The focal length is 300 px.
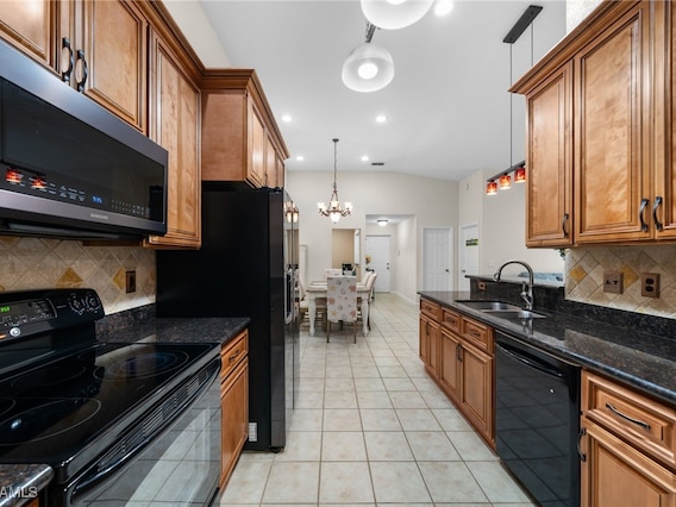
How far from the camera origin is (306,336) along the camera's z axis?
4.85 meters

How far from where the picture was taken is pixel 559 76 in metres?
1.74

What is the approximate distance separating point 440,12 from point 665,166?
1.94 metres

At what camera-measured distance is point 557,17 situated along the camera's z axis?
8.70ft

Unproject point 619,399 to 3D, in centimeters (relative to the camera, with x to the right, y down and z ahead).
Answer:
(103, 53, 110)

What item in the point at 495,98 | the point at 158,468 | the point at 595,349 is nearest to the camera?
the point at 158,468

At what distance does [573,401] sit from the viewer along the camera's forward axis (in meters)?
1.28

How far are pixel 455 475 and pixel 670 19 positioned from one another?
2.41 metres

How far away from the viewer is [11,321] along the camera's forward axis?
1.07m

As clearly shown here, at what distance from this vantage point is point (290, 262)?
7.75 ft

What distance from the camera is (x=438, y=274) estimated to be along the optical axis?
7783 millimetres

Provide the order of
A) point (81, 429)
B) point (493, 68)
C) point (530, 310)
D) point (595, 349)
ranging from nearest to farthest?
point (81, 429) → point (595, 349) → point (530, 310) → point (493, 68)

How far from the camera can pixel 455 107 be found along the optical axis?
417 cm

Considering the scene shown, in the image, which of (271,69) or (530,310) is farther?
(271,69)

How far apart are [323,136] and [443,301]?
3.78m

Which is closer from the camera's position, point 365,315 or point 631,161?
point 631,161

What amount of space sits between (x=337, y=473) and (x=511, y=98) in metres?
4.54

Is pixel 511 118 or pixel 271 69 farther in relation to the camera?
pixel 511 118

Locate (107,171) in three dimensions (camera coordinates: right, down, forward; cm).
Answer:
(-83, -29, 107)

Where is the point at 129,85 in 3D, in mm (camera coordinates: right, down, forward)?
(-888, -716, 1264)

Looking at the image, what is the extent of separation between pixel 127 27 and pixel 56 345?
1369 millimetres

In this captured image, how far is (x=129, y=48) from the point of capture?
127 cm

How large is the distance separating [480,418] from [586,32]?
234 cm
